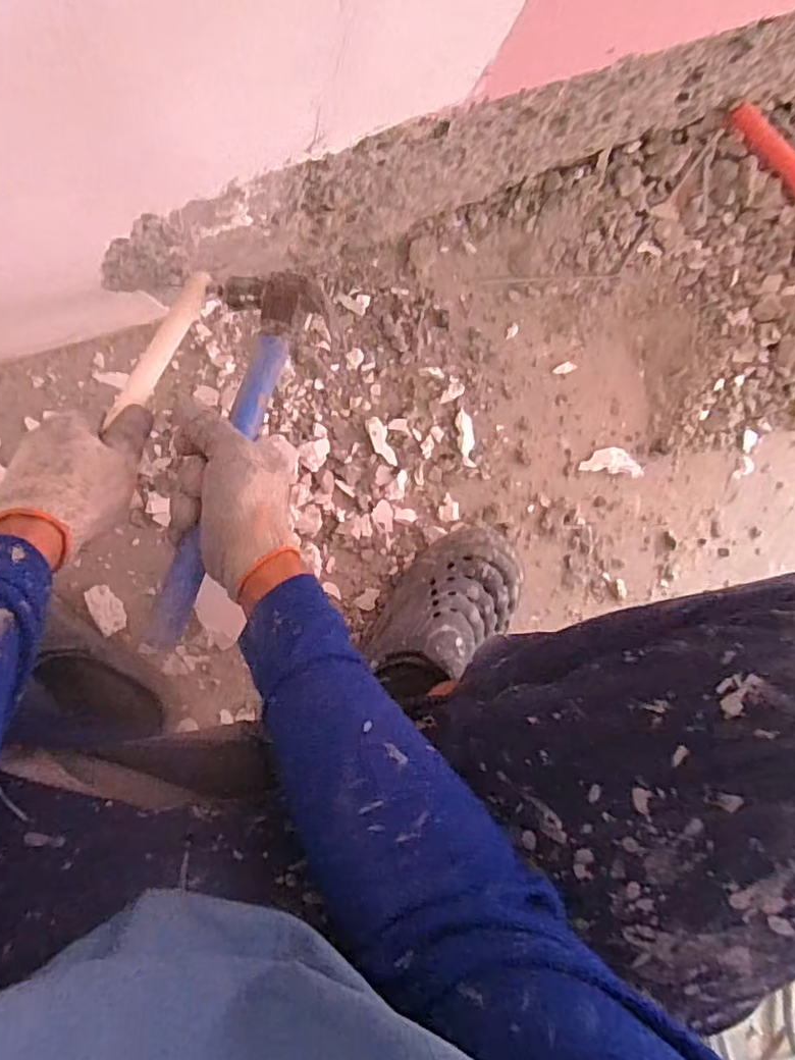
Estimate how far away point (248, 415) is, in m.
0.436
